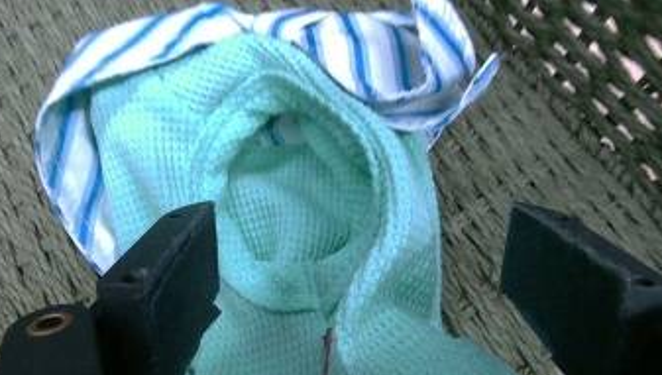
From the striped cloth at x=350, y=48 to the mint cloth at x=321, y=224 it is 5.6 centimeters.
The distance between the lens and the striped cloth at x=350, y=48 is 13.4 centimeters.
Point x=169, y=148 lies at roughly 12.6 centimeters from the camera.
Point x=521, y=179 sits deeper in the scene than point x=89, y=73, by 2.4 centimeters.
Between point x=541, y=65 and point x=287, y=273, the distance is 12.2 centimeters.
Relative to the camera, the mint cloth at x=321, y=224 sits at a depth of 13.2 centimeters.
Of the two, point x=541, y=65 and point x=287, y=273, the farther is point x=541, y=65.
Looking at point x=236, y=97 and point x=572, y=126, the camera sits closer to point x=236, y=97.
